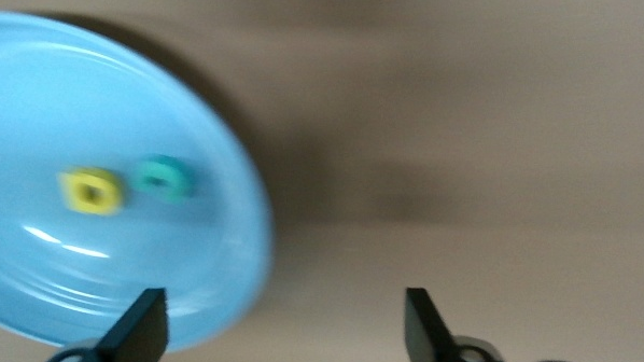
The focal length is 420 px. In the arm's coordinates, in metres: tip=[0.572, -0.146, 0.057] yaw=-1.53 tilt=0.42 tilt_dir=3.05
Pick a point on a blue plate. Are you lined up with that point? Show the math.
Blue plate: at (30, 309)
Where the gripper would land: (300, 200)
Offset right in the picture: about -0.159 m
Offset up in the picture: about -0.068 m
Picture right, in the arm's axes = (cos(yaw), sin(yaw)) = (cos(-1.53), sin(-1.53)) = (0.041, -0.999)
Picture up, in the arm's axes = (-sin(yaw), cos(yaw)) = (0.999, 0.041)
Move = offset right * picture right + offset up * picture up = -0.159 * (0.041, -0.999) + (-0.068) * (0.999, 0.041) = (-0.074, 0.156) m
New position = tip + move = (0.572, -0.146) + (-0.074, 0.156) = (0.498, 0.010) m
Length of the move = sqrt((-0.074)^2 + 0.156^2) = 0.173 m
Lined up (within 0.02 m)? 0.173 >= 0.02, so no
